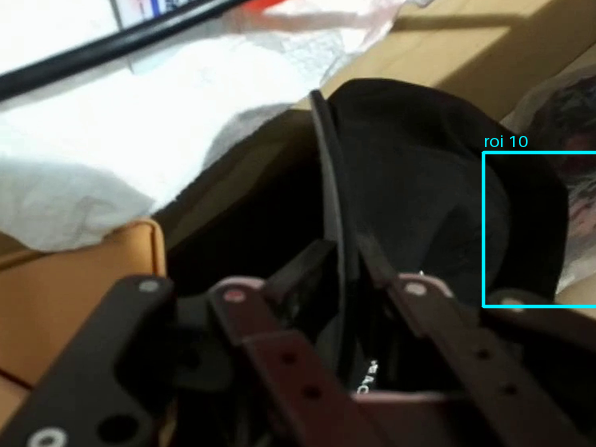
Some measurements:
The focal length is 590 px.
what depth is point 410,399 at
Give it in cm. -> 10.0
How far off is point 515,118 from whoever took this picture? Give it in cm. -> 35.3
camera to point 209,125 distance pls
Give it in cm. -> 20.7
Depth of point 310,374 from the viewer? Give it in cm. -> 9.5
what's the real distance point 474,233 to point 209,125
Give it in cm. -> 10.5
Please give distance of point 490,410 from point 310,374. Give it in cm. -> 2.7
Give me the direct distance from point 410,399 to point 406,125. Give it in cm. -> 14.4
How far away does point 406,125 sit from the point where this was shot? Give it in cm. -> 22.6
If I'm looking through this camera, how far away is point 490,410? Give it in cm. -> 9.0
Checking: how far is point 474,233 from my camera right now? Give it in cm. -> 22.4
